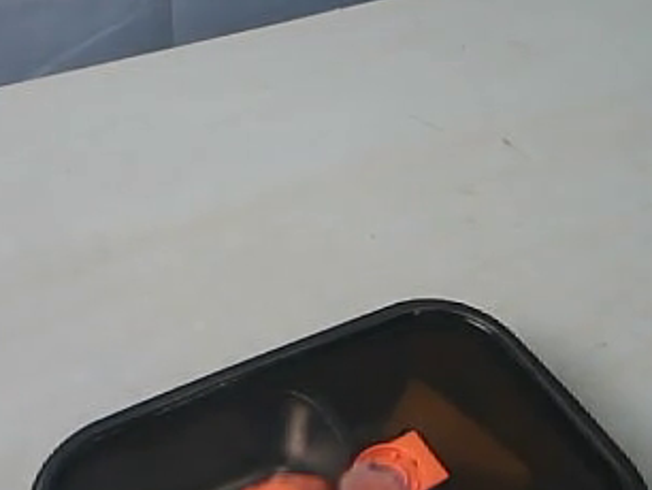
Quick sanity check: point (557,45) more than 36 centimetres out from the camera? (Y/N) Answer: Y
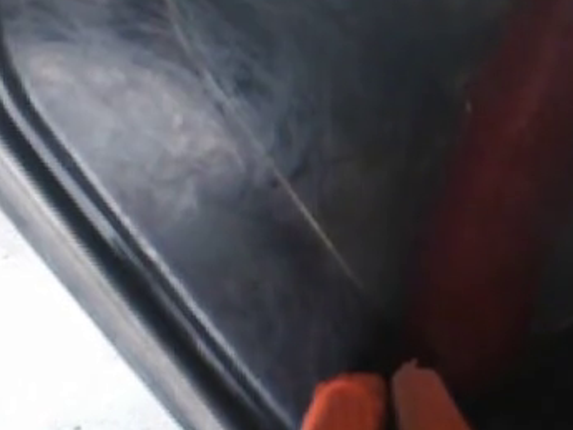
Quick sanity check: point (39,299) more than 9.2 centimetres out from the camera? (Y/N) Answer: Y
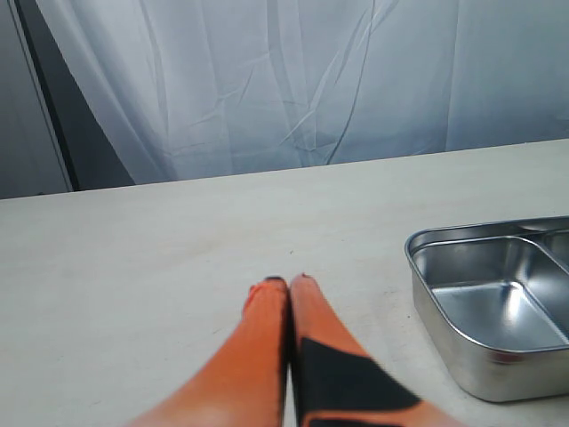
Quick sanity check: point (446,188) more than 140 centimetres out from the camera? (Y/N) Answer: N
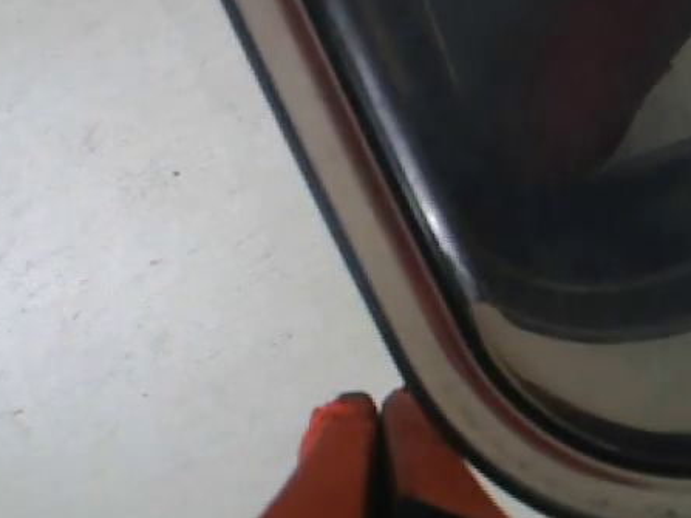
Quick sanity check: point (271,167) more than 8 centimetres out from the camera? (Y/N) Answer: Y
